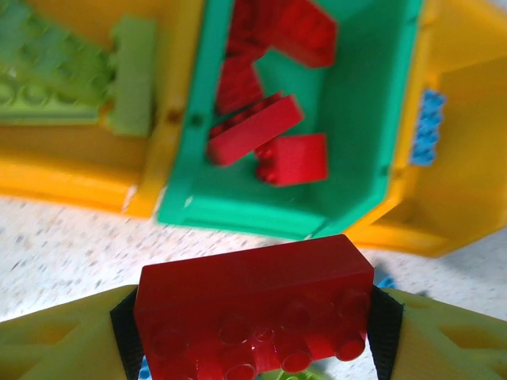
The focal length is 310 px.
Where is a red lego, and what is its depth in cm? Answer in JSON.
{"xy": [236, 316], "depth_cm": 7.9}
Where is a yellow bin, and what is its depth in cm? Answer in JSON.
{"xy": [439, 207], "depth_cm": 26.6}
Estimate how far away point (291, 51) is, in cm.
20.8
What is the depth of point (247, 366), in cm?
8.4
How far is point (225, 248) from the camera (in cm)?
23.3
